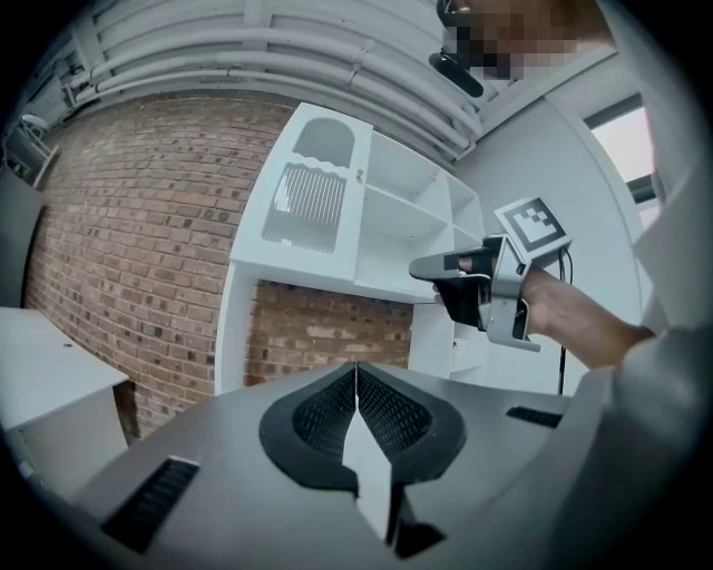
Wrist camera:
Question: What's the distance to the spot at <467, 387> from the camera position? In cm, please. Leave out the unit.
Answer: 6.5

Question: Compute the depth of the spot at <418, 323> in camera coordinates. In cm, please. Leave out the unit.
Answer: 72.8

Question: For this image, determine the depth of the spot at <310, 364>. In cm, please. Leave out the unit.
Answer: 65.7

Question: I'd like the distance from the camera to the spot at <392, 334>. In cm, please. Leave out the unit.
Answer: 82.1

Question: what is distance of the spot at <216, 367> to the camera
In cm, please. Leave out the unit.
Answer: 28.9

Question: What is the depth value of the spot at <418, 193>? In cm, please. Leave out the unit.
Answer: 85.3

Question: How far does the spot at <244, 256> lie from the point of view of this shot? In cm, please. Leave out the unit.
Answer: 33.3

